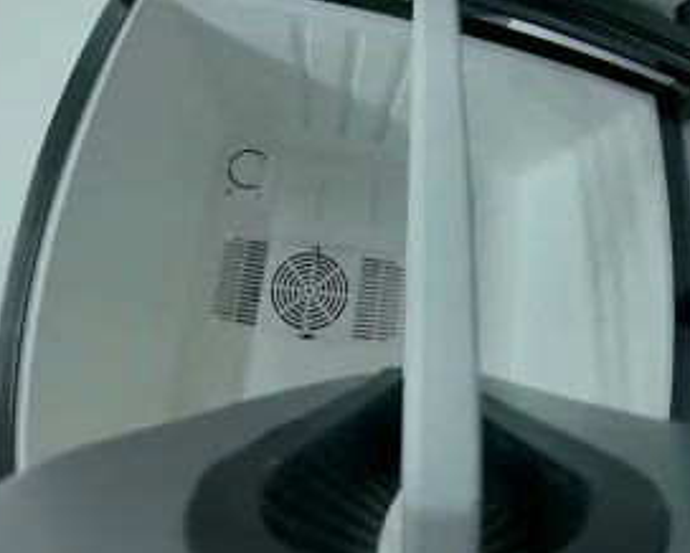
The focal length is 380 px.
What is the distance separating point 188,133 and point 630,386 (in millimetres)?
440

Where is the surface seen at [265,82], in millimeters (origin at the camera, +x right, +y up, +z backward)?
(-76, 169, -312)

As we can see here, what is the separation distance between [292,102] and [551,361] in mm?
363

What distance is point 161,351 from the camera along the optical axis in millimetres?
344

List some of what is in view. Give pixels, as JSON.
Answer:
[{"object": "shelf", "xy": [440, 166]}]

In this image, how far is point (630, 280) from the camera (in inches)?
10.17

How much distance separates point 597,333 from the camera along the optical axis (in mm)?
293

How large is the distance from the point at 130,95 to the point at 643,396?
1.430 feet

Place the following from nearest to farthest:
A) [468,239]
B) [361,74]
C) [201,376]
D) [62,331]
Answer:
1. [468,239]
2. [62,331]
3. [361,74]
4. [201,376]

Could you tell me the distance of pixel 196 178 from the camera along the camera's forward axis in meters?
0.375

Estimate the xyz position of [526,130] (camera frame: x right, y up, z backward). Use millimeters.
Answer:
(172, 135, -318)

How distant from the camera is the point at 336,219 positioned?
1.375 feet

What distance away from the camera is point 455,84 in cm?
9.3

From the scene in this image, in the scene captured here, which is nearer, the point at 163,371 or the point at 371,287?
the point at 163,371

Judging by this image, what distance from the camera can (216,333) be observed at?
15.98 inches

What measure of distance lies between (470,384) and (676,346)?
0.262m

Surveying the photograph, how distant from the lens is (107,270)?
0.249 meters

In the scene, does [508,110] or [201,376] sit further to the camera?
[201,376]
